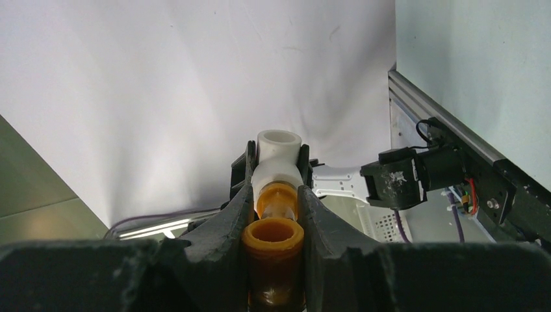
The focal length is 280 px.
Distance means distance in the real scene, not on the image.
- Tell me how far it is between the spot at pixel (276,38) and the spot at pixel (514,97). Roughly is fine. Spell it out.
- forty-five centimetres
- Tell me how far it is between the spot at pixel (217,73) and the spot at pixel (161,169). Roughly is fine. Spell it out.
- thirty-three centimetres
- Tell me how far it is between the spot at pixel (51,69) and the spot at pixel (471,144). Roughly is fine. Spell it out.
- eighty-three centimetres
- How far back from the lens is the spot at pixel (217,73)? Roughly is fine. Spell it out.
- sixty-five centimetres
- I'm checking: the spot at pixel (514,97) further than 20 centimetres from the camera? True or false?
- true
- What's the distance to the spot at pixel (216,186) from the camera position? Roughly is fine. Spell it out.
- eighty-four centimetres
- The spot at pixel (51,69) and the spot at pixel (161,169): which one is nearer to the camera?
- the spot at pixel (51,69)
